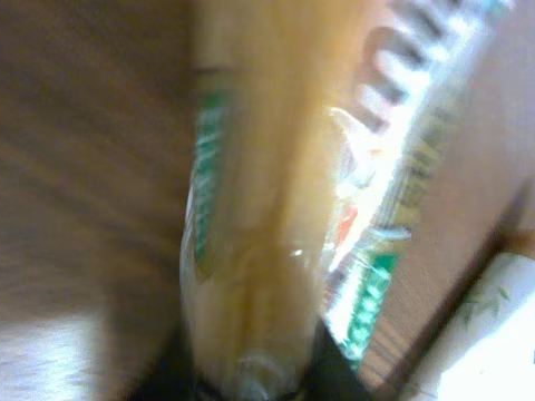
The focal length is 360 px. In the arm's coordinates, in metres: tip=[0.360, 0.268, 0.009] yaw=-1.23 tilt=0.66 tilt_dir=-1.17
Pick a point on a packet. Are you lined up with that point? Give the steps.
Packet: pixel (262, 224)
Spot straight below the gripper: (209, 296)
Offset right in the image ≈ 0.000 m
Offset up in the image ≈ 0.034 m
Image right, in the arm's axes = (cos(yaw), sin(yaw)) = (cos(-1.23), sin(-1.23)) = (0.334, -0.942)
Image up, in the arm's axes = (-sin(yaw), cos(yaw)) = (0.942, 0.334)
Move = offset right × image right + offset up × image up = 0.000 × (0.334, -0.942) + 0.034 × (0.942, 0.334) = (0.032, 0.011) m
Target = tip + move = (0.360, 0.268) + (0.032, 0.011) = (0.392, 0.279) m
Distance to move = √(0.032² + 0.011²) = 0.034 m
Lined up (within 0.02 m)? 0.034 ≥ 0.02, so no
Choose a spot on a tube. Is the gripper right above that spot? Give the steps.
Tube: pixel (496, 324)
Spot straight below the gripper: (209, 296)
Offset right in the image ≈ 0.199 m
Offset up in the image ≈ -0.097 m
Image right, in the arm's axes = (cos(yaw), sin(yaw)) = (cos(-1.23), sin(-1.23)) = (0.334, -0.942)
Image up, in the arm's axes = (-sin(yaw), cos(yaw)) = (0.942, 0.334)
Move = offset right × image right + offset up × image up = 0.199 × (0.334, -0.942) + (-0.097) × (0.942, 0.334) = (-0.025, -0.220) m
Target = tip + move = (0.360, 0.268) + (-0.025, -0.220) = (0.335, 0.048) m
Distance to move = √((-0.025)² + (-0.220)²) = 0.221 m
Lined up (within 0.02 m)? 0.221 ≥ 0.02, so no
